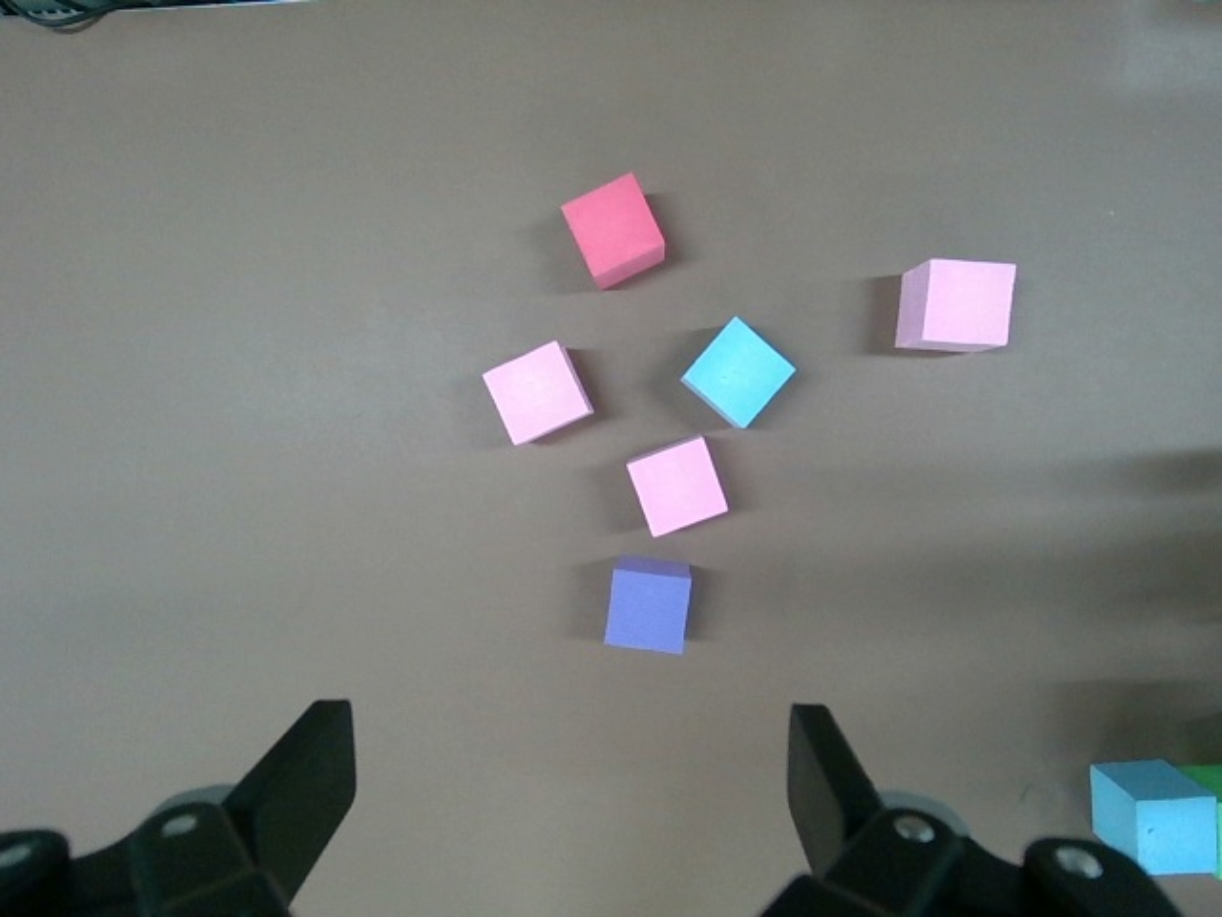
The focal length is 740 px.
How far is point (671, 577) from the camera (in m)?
0.57
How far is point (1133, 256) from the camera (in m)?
0.59
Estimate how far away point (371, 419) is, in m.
0.63
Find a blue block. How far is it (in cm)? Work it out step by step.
Location: (739, 371)
Edge pixels: (710, 406), (765, 342)
Size in the image = √((765 - 710)² + (406 - 342)²) = 84 px
Physical size ≈ 6.3 cm
Depth = focal length · physical size / size in the image = 740 · 6.3 / 84 = 55.5 cm
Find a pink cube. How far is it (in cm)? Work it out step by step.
Location: (541, 400)
Edge pixels: (499, 410), (576, 375)
Size in the image = √((576 - 499)² + (410 - 375)²) = 85 px
Physical size ≈ 6.4 cm
Depth = focal length · physical size / size in the image = 740 · 6.4 / 85 = 55.7 cm
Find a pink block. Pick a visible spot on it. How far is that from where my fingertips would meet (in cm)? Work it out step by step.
Where the fingertips would meet: pixel (570, 746), depth ≈ 16.4 cm
Pink block: pixel (617, 234), depth ≈ 55.4 cm
Ahead = object depth - fingertip depth = 55.4 - 16.4 = 39.0 cm
Right of the fingertips ≈ 1.1 cm
Down from the fingertips ≈ -23.6 cm
Distance = √(ahead² + right² + down²) = √(39.0² + 1.1² + (-23.6)²) = 45.6 cm
